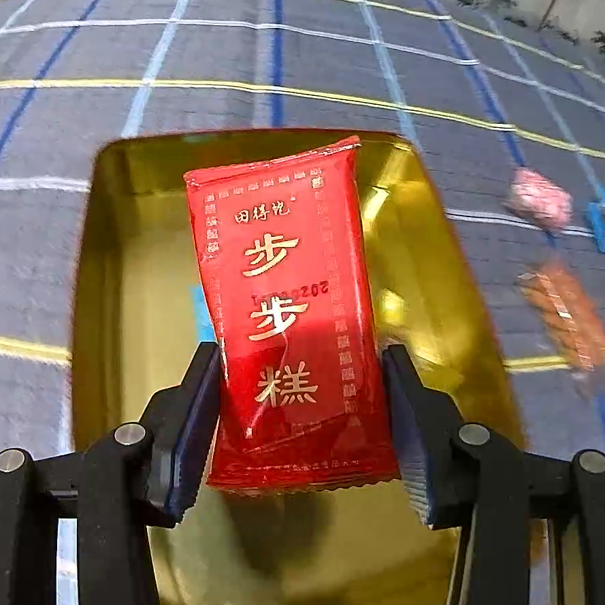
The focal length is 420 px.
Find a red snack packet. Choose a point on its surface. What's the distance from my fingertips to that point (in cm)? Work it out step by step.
Where the fingertips would meet: pixel (303, 357), depth ~ 13.1 cm
Red snack packet: pixel (278, 231), depth ~ 10.7 cm
Ahead = object depth - fingertip depth = 10.7 - 13.1 = -2.4 cm
Right of the fingertips ~ -0.6 cm
Down from the fingertips ~ -3.9 cm
Distance = sqrt(ahead**2 + right**2 + down**2) = sqrt((-2.4)**2 + (-0.6)**2 + (-3.9)**2) = 4.6 cm
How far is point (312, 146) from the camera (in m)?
0.23
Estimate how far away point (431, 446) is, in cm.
7.1
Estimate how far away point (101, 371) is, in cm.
16.6
